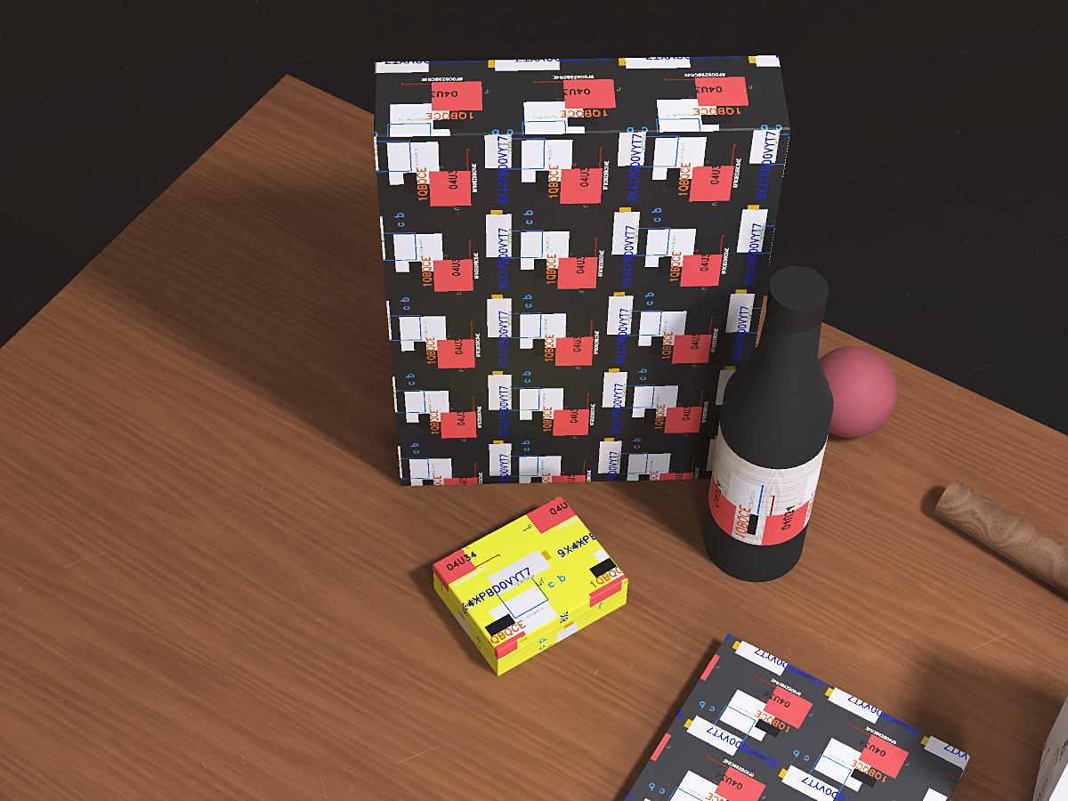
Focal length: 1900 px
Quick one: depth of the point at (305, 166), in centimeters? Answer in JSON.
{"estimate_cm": 133.6}
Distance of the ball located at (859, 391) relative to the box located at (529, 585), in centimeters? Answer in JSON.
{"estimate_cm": 23.6}
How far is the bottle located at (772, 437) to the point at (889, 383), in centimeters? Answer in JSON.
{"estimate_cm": 17.2}
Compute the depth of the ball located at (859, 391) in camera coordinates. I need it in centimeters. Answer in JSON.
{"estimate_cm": 115.3}
